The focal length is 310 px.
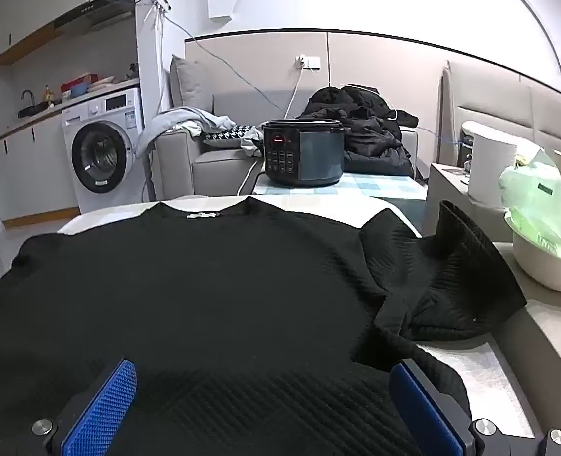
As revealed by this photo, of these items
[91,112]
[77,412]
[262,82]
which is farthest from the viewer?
[262,82]

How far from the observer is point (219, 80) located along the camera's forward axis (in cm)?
246.3

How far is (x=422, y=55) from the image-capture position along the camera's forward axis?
2.367 m

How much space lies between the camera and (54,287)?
34.3cm

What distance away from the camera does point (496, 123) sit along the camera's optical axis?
2.308 metres

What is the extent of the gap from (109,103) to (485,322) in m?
2.350

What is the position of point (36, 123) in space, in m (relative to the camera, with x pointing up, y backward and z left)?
(1.011, -1.908, 2.042)

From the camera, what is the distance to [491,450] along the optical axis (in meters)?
0.050

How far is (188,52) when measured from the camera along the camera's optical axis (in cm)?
236.7

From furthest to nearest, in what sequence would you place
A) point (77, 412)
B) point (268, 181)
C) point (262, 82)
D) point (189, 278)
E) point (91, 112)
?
point (262, 82) > point (91, 112) > point (268, 181) > point (189, 278) > point (77, 412)

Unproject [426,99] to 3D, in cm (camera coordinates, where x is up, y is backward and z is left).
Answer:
(127.9, -253.4, -140.1)

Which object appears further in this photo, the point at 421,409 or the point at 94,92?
the point at 94,92

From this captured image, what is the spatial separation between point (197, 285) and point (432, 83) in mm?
3032

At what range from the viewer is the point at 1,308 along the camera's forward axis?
0.286 m

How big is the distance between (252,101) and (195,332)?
242.2 centimetres

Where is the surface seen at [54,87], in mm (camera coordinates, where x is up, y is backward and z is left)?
(1535, -2216, 2185)

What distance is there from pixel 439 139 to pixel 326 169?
2.180m

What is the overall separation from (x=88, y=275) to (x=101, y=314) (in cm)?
10.9

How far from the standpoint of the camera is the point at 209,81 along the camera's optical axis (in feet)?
7.608

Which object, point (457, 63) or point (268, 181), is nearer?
point (268, 181)

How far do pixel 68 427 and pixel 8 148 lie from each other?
323.8 cm

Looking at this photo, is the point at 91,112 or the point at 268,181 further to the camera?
the point at 91,112

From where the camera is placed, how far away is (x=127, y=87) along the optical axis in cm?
186.9
